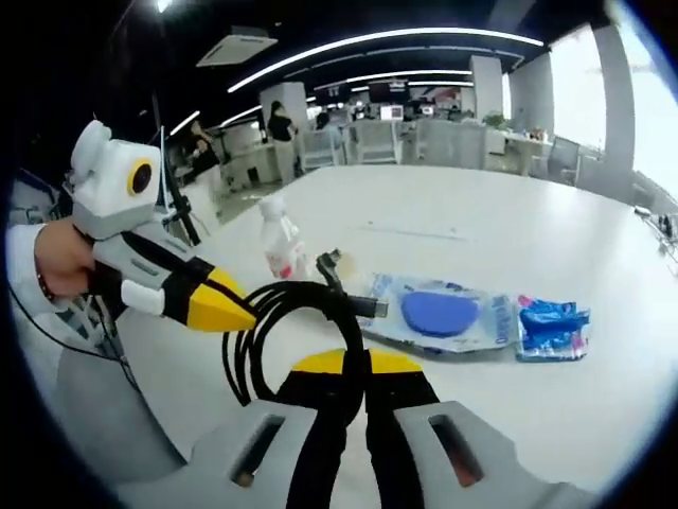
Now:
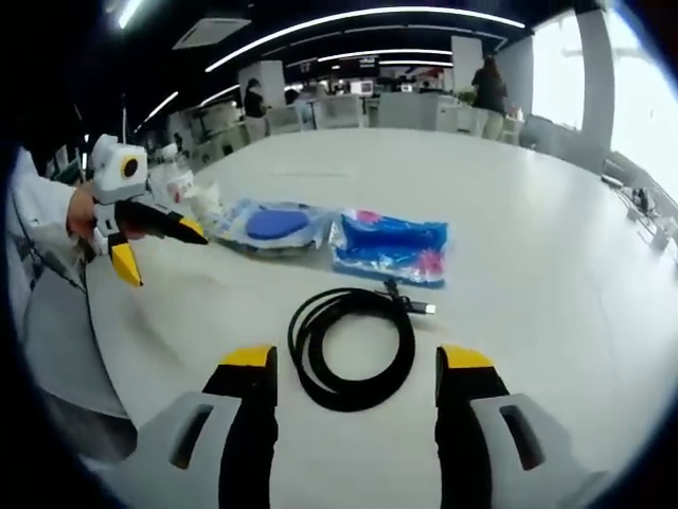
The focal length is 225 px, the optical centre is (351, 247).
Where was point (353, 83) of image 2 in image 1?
[383, 108]
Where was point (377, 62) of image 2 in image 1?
[406, 86]
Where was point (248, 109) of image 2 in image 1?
[276, 133]
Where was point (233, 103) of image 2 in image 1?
[254, 124]
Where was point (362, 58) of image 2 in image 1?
[391, 83]
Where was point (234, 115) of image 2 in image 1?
[255, 136]
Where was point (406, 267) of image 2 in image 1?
[565, 349]
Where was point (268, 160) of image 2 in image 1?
[347, 204]
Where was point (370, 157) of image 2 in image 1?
[468, 212]
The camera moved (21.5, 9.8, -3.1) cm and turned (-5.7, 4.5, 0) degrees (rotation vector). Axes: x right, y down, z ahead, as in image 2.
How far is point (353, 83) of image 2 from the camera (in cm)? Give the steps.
In image 1: (383, 108)
Lens distortion: too large to triangulate
Estimated depth ≈ 278.3 cm
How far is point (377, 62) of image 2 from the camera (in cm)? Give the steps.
In image 1: (406, 86)
Lens distortion: too large to triangulate
Estimated depth ≈ 244.0 cm
